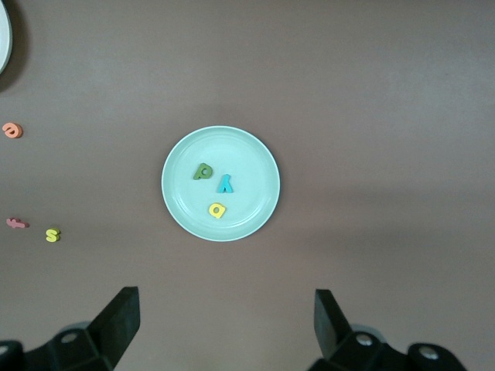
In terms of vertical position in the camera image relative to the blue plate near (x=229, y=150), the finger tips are further down.
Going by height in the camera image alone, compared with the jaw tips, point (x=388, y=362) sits lower.
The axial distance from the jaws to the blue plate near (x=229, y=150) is 356 millimetres.
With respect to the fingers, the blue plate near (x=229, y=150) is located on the left.
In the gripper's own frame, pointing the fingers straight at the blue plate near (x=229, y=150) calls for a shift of 20 millimetres to the left and 81 millimetres up.
